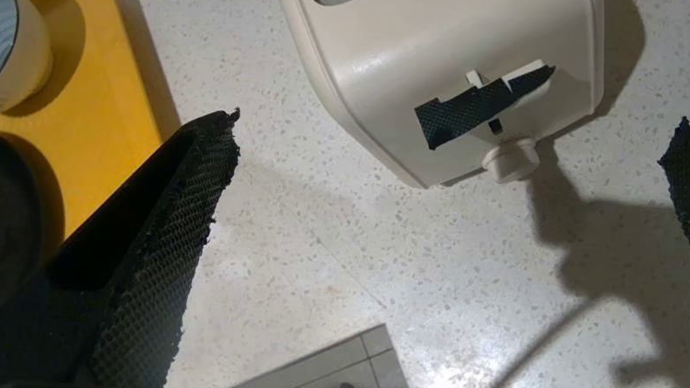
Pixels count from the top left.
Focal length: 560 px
- depth of the point at column 417, row 265
1: 60.3cm
2: 37.4cm
- 2
- distance from camera to the point at column 72, row 56?
1: 104.7cm
2: 51.4cm
3: 213.6cm
4: 435.6cm
- 2
- Distance of the point at column 689, row 31 from the lens?
1: 16.2cm
2: 33.3cm
3: 3.8cm
4: 7.9cm
- 2
- So is the point at column 88, row 322 further from the camera than 10cm, would you say?
1: No
2: Yes
- 1
- which is deeper the point at column 241, row 18 or the point at column 562, row 284
1: the point at column 562, row 284
2: the point at column 241, row 18
- 2
- Range to the point at column 617, row 65?
1: 34.6cm
2: 68.3cm
- 1
